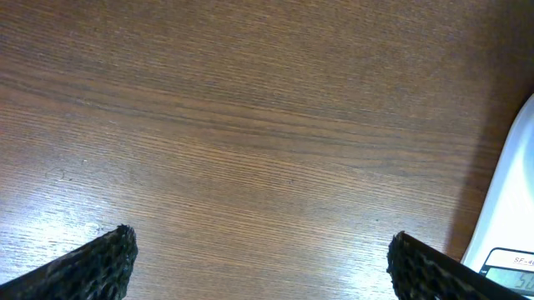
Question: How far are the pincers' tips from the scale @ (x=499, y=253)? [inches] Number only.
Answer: 8.8

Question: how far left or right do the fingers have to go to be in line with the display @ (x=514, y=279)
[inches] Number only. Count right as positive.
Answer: 8.0

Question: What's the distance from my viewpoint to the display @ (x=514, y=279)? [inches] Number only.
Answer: 8.7

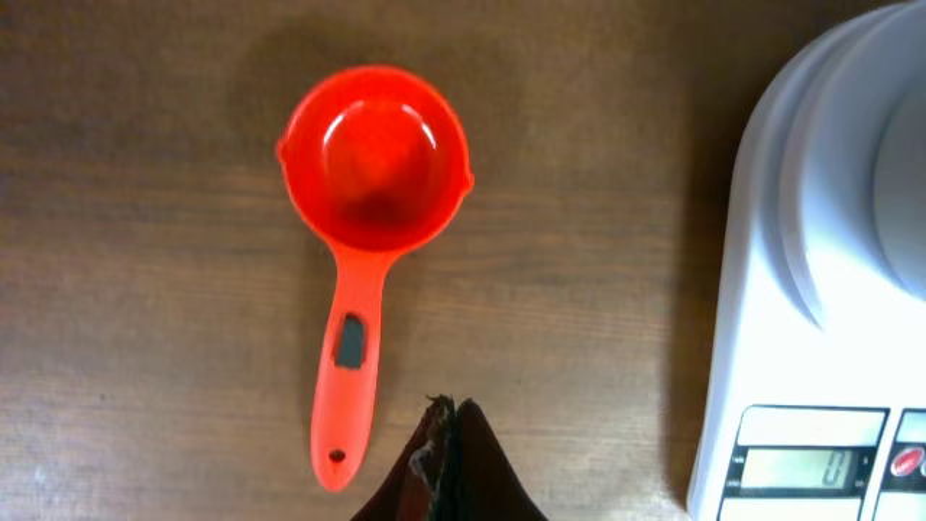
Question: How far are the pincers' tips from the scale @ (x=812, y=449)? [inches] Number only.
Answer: 7.0

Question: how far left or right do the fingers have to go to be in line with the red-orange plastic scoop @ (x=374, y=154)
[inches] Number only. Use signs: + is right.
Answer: -1.3

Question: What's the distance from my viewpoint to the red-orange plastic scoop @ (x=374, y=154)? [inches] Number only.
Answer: 6.7

